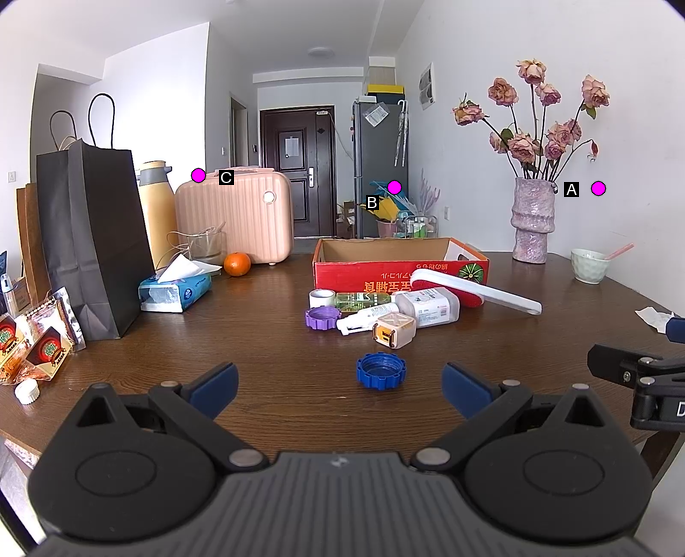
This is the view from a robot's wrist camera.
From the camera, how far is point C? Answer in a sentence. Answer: The camera is separated from point C by 106.3 in.
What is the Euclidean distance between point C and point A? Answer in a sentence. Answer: Point A lies at a distance from point C of about 118.6 in.
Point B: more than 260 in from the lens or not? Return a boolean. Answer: False
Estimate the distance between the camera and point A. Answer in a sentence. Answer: From where the picture was taken, point A is about 27.2 in away.
